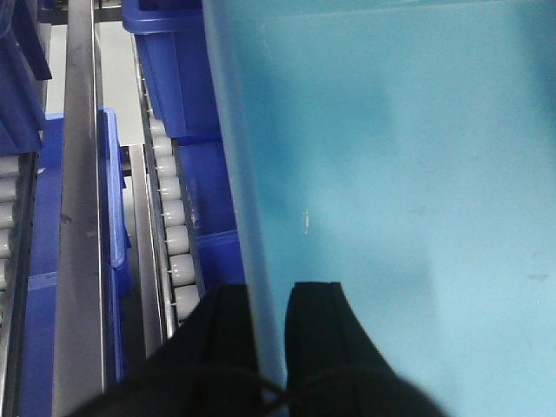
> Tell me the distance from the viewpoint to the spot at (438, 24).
21.3 centimeters
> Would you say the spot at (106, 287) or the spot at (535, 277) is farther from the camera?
the spot at (106, 287)
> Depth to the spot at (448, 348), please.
18.8 centimeters
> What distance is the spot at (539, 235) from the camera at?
20.0 centimeters
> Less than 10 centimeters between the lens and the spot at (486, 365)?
no
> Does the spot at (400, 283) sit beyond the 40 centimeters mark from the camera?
no
